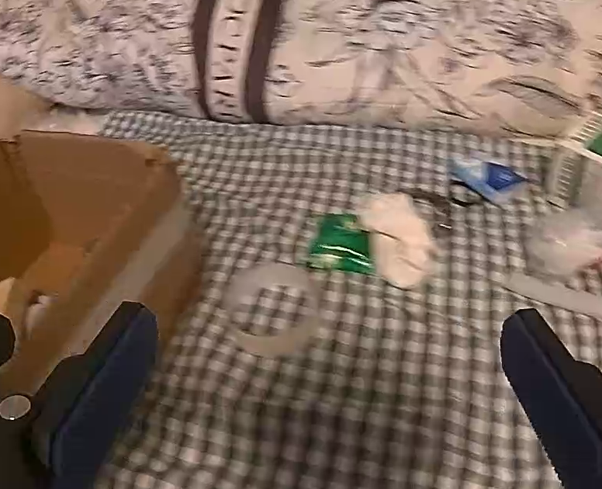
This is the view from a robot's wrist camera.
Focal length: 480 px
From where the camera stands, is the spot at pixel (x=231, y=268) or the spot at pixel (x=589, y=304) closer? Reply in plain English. Looking at the spot at pixel (x=231, y=268) and the spot at pixel (x=589, y=304), what sits nearer the lens is the spot at pixel (x=589, y=304).
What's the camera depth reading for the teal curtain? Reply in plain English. I can't answer that: there isn't a teal curtain in the photo.
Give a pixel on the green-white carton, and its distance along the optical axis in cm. (x=596, y=157), 38.6 centimetres
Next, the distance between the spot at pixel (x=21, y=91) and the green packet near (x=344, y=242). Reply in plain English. The real-world distance between the spot at pixel (x=21, y=91) and the green packet near (x=344, y=242) is approximately 62.7 centimetres.
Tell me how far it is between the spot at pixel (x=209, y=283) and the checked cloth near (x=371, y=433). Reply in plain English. The estimated distance from the checked cloth near (x=371, y=433) to the spot at pixel (x=209, y=283) is 20.9 centimetres.
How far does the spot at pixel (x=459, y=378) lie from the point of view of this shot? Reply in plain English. The spot at pixel (x=459, y=378) sits 33.9 centimetres from the camera.
